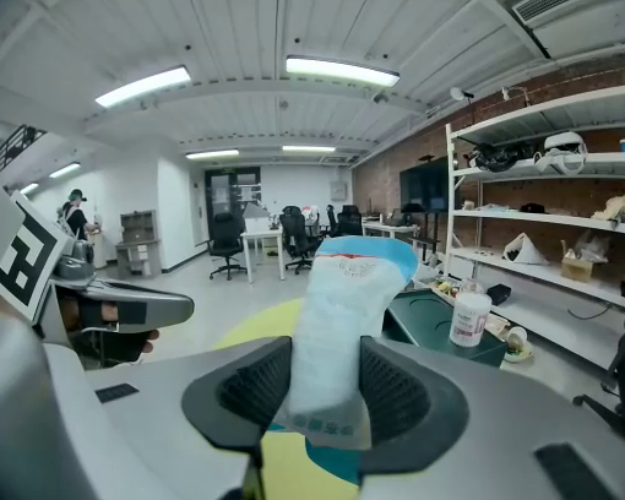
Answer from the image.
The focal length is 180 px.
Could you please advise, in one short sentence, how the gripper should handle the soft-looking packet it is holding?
Please hold it gently but securely, so that the packet isn't crushed or torn.

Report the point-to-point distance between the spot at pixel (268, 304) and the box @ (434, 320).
roughly 2.17 metres

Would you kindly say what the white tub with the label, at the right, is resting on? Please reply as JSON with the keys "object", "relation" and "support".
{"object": "white tub with a label", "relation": "on", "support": "dark green surface"}

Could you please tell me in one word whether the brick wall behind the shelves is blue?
Brown

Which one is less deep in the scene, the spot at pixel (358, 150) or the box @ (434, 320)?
the box @ (434, 320)

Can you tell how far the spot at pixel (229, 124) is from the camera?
roughly 3.36 metres

